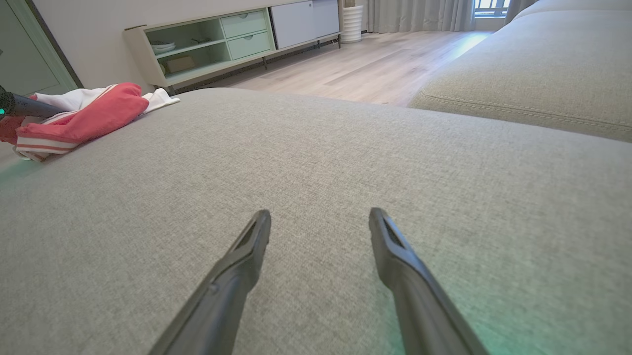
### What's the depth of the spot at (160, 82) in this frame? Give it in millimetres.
1674

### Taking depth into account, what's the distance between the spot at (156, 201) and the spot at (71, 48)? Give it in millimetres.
2216

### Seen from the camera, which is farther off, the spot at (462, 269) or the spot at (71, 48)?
spot at (71, 48)

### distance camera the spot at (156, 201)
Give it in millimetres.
163

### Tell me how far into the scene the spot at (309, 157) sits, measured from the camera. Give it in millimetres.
178

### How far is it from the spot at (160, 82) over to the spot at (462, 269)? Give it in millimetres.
2126

